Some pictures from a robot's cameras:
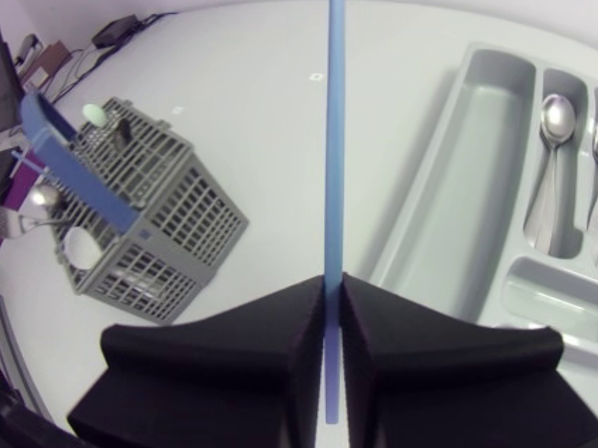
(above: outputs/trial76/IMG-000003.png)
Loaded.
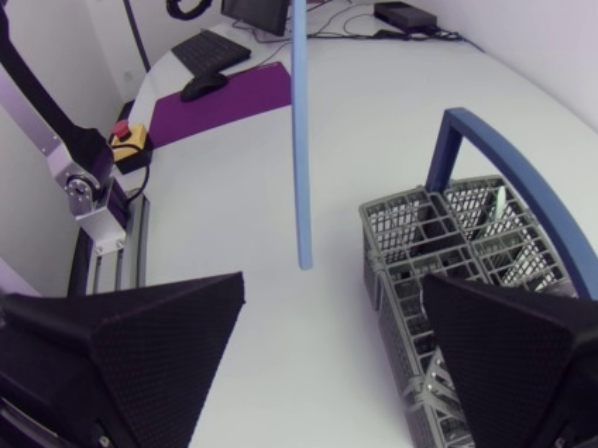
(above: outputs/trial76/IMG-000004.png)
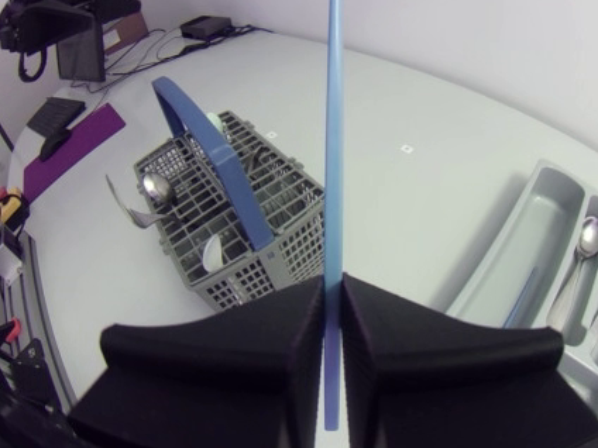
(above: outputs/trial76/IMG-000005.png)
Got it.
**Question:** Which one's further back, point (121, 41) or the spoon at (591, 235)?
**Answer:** Point (121, 41) is the farther one.

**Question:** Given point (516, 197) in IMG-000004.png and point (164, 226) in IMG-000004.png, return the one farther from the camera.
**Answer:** Point (164, 226) in IMG-000004.png, it's more distant.

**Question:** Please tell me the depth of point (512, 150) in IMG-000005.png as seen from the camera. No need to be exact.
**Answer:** I'd estimate 44 cm.

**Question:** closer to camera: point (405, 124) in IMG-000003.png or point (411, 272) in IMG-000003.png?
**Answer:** Point (411, 272) in IMG-000003.png, by the look of it.

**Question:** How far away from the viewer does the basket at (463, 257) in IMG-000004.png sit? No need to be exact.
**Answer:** Roughly 22 cm.

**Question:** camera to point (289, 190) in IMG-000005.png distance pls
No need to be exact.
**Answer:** It's 29 cm away.

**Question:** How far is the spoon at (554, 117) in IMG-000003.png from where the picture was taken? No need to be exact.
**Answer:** It's roughly 25 cm from the lens.

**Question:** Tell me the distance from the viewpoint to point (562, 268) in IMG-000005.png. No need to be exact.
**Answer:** Maybe 26 cm.

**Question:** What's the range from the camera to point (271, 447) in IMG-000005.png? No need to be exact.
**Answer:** The depth is 3 cm.

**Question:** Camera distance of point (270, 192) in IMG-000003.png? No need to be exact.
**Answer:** Maybe 34 cm.

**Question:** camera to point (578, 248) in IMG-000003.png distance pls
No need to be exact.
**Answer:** It's 17 cm away.

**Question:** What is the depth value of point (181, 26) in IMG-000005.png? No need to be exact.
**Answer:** Maybe 106 cm.

